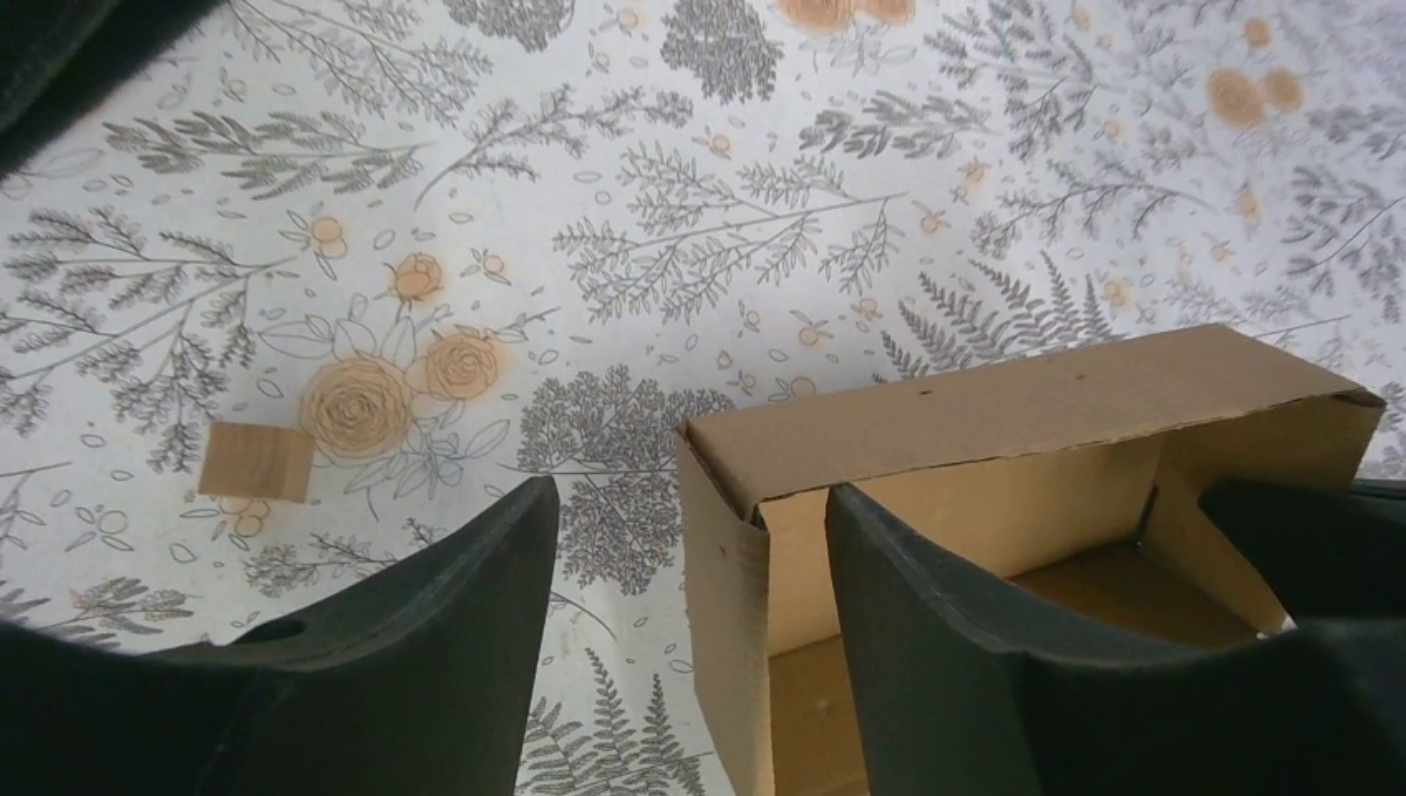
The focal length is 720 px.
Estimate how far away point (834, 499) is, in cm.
14.1
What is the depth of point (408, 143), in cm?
28.9
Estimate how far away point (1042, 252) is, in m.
0.357
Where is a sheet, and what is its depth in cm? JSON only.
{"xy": [466, 232], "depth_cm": 28.8}
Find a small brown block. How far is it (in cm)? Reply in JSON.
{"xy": [256, 455], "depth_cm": 23.2}
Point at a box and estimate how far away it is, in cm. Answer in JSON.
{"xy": [1061, 496], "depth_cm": 24.0}
